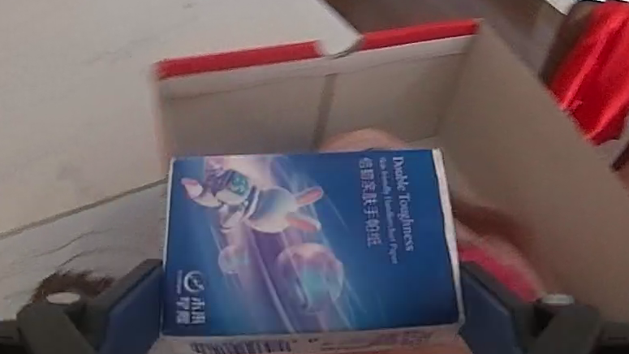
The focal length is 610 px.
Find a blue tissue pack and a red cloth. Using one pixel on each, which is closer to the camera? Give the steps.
Blue tissue pack: pixel (289, 255), depth ~ 13.4 cm
Red cloth: pixel (622, 46), depth ~ 56.7 cm
Compare the depths: 13.4 < 56.7
Closer to the camera: blue tissue pack
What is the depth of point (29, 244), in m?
0.33
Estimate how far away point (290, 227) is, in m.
0.14
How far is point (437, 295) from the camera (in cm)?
12.8
